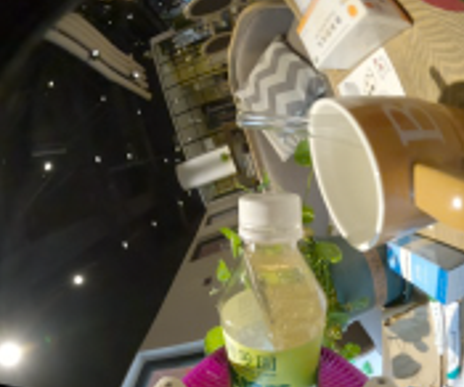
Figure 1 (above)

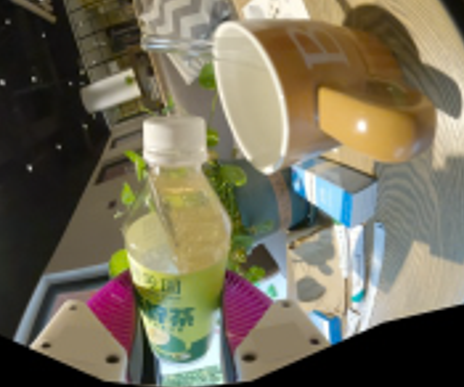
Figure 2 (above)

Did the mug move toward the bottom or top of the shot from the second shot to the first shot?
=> Bottom.
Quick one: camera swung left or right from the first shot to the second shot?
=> Right.
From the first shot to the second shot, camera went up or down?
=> Down.
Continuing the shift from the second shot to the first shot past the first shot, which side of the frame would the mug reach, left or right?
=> Right.
